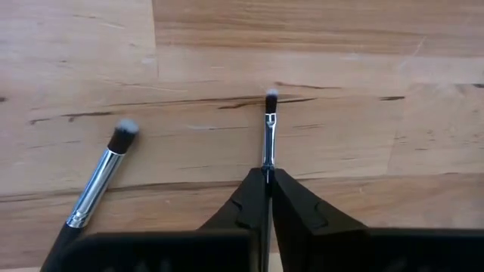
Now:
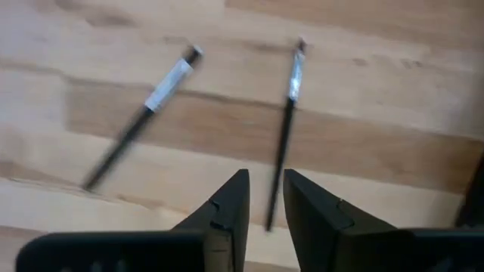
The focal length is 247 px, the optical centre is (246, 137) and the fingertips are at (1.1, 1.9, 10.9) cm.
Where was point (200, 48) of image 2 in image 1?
[133, 124]
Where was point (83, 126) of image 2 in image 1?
out of view
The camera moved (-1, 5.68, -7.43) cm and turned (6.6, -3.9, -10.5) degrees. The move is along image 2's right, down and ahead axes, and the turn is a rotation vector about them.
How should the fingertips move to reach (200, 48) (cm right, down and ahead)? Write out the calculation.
In image 1: (133, 124)
Lens distortion: small
Without the rotation = (133, 124) rotated by (-6.6, 3.9, 10.5) degrees = (155, 134)
Disparity in y = 134 - 48 = 86 px
Pixels from centre = 134 - 137 = -3 px
Depth = (focal length * move down - pixels from centre * move ahead) / disparity = (247 * 5.68 - (-3) * (-7.43)) / 86 = (1402.96 - 22.29) / 86 = 1380.67 / 86 = 16.1 cm
Right of the camera = (x - centre x) * depth / focal length = (200 - 246) * 16.1 / 247 = -3.0 cm
Down from the camera = (y - centre y) * depth / focal length = (48 - 137) * 16.1 / 247 = -5.8 cm
From the fingertips = (right, down, depth) - fingertips = (-3.0, -5.8, 16.1) - (1.1, 1.9, 10.9) = (-4.1, -7.7, 5.2) cm
If I closed now, would that point be between the fingertips? no
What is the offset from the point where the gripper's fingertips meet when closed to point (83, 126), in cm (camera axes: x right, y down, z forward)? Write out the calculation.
In image 1: out of view, so can't triangulate
Depth by eye: about 17.6 cm
Right of the camera: about -11.8 cm
Down from the camera: about -0.8 cm
From the fingertips = (right, down, depth) - fingertips = (-11.8, -0.8, 17.6) - (1.1, 1.9, 10.9) = (-12.9, -2.7, 6.7) cm
If I closed now, would that point be between the fingertips? no
